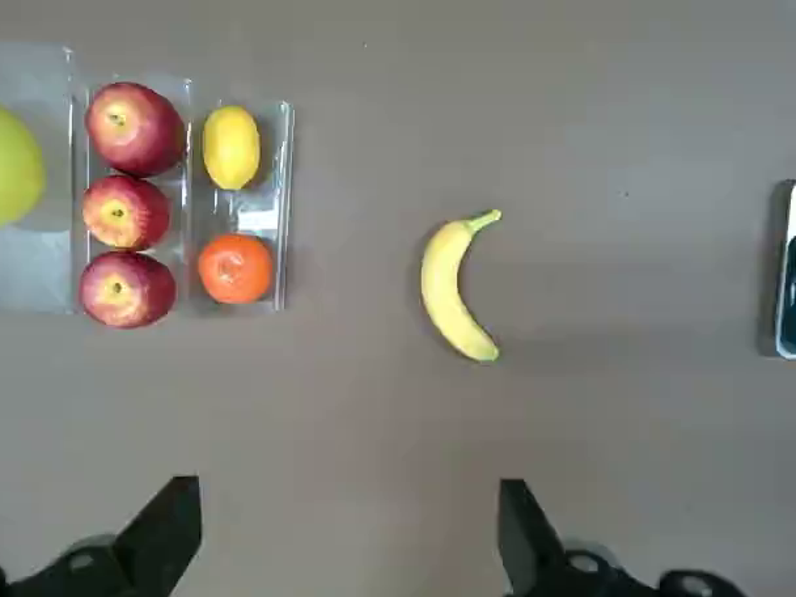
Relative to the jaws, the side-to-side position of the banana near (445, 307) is 7.7 cm right.
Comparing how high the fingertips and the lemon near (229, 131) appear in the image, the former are lower.
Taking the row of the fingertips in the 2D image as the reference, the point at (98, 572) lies below it.
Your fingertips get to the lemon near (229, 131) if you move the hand 14.7 cm left, 19.4 cm up and 37.1 cm forward.
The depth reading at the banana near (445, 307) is 58.0 cm.
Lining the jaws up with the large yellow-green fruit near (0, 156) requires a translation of 28.3 cm left and 14.6 cm up.
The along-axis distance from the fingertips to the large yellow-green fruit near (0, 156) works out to 24.1 cm.
